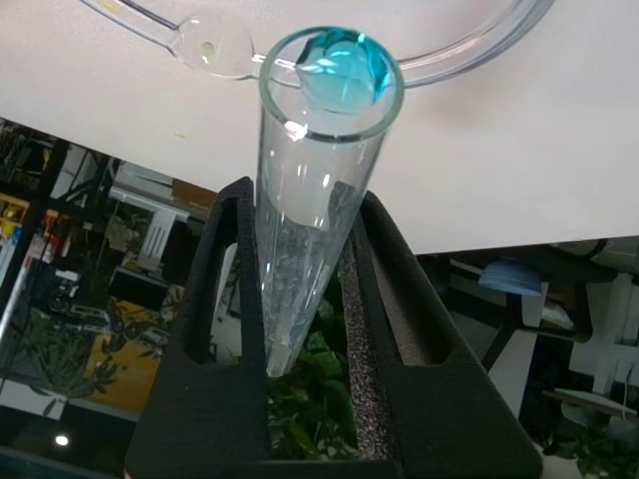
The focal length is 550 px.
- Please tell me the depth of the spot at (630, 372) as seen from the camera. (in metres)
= 2.90
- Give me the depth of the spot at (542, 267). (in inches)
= 75
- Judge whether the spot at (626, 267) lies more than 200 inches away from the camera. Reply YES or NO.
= NO.
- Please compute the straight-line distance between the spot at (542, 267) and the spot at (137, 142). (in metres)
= 1.76
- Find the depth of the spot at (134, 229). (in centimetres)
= 279
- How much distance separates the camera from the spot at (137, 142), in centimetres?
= 39
